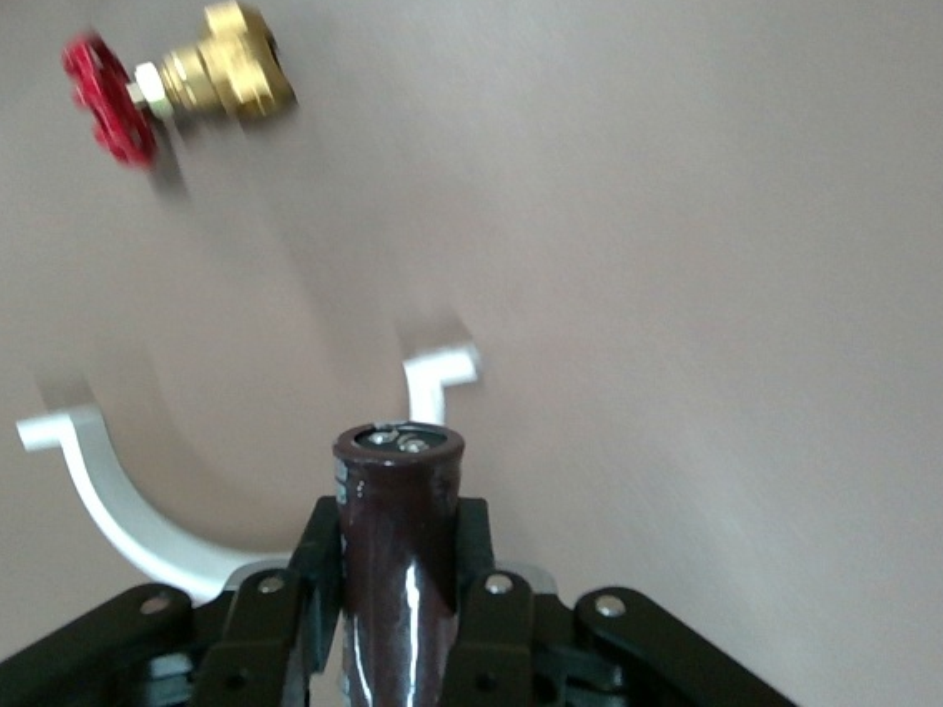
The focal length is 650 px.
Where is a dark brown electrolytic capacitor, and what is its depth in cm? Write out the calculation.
Pixel: (398, 551)
Edges: (343, 564), (454, 564)
Size in pixels = 454 - 343 = 111 px
Physical size ≈ 2.4 cm
Depth = focal length * physical size / size in pixels = 650 * 2.4 / 111 = 14.1 cm
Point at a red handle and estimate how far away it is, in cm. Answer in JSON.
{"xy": [110, 98], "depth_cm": 23.6}
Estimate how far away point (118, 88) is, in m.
0.245
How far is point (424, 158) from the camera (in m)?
0.264
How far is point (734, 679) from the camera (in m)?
0.092
